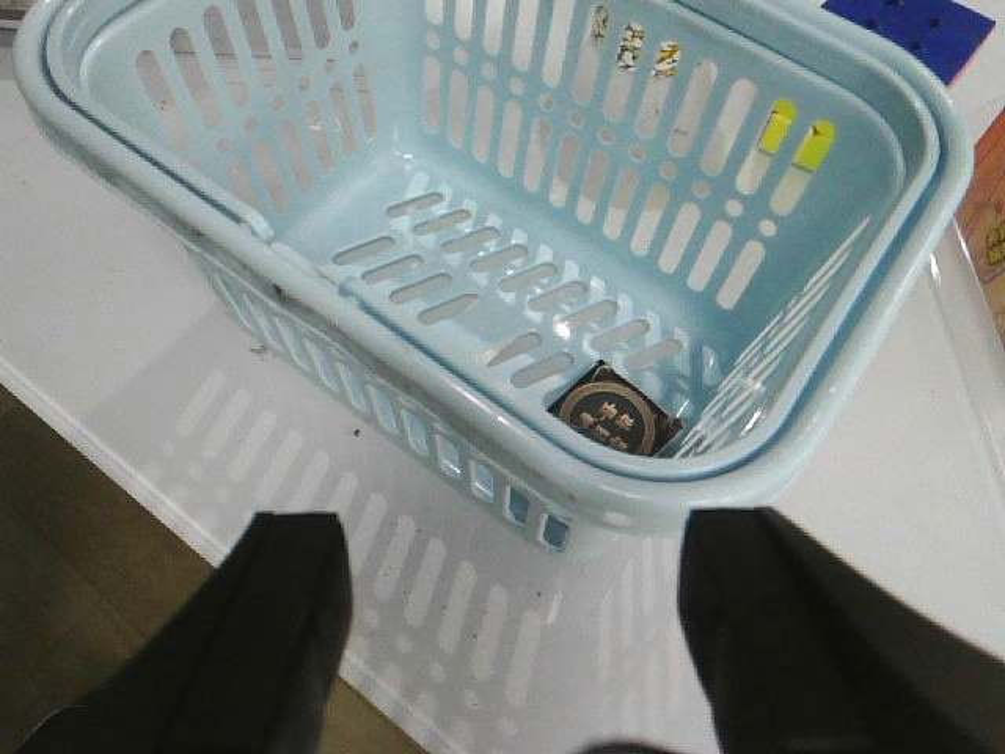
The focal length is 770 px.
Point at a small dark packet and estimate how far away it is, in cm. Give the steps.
Location: (602, 407)
Edges: (575, 385), (658, 450)
Size in pixels = sqrt((658 - 575)**2 + (450 - 385)**2) = 105 px
Actual size ~ 5.2 cm
Depth = focal length * actual size / size in pixels = 770 * 5.2 / 105 = 38.1 cm
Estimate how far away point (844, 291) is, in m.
0.25
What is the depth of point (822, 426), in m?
0.22
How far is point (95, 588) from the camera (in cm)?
110.3
